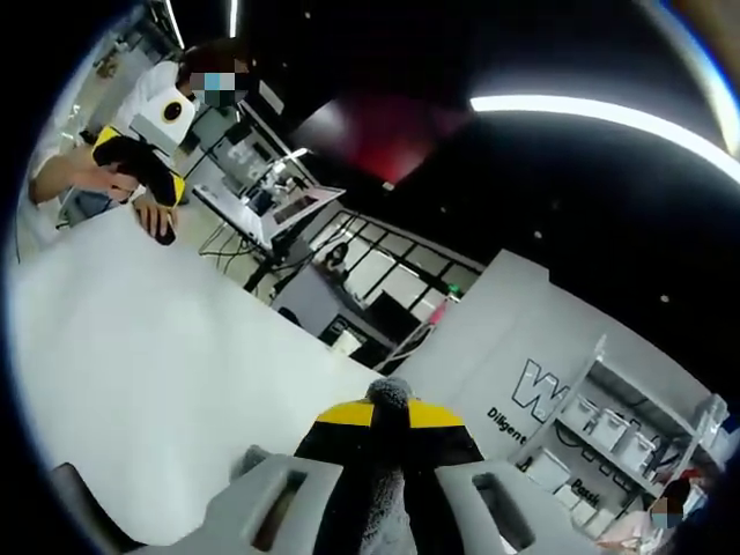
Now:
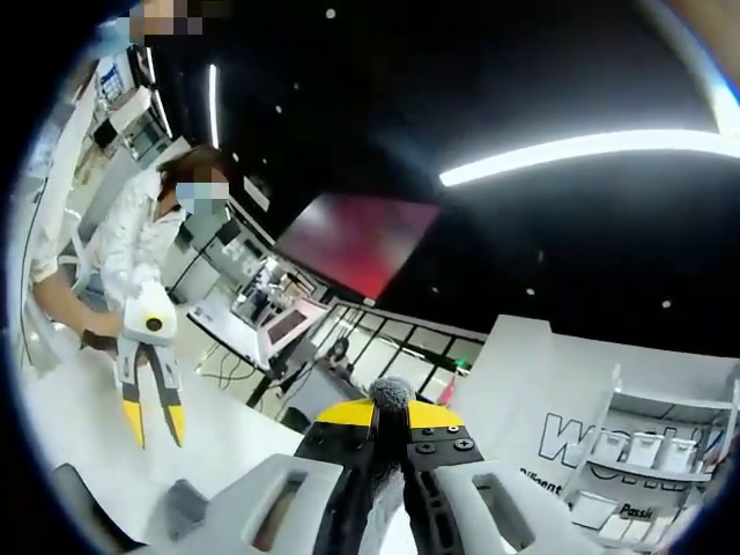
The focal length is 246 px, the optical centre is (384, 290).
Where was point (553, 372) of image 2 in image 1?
[542, 321]
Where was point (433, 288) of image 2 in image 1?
[441, 207]
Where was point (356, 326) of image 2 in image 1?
[356, 236]
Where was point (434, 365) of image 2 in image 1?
[427, 285]
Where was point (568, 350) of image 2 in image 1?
[560, 304]
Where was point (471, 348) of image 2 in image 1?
[466, 276]
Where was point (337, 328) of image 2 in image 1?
[337, 235]
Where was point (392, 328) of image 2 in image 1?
[392, 243]
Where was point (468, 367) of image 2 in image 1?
[460, 295]
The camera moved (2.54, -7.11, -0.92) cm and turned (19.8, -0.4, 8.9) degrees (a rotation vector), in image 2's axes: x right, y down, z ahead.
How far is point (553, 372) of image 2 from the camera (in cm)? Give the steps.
In image 1: (542, 321)
Lens distortion: too large to triangulate
Estimated depth ≈ 219.1 cm
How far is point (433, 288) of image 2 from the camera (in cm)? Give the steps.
In image 1: (441, 207)
Lens distortion: small
With the camera's turn undone = (441, 207) rotated by (-19.8, 0.4, -8.9) degrees = (433, 287)
Shift in y = 287 − 288 = -1 px, too small to triangulate
Estimated depth ≈ 382.0 cm
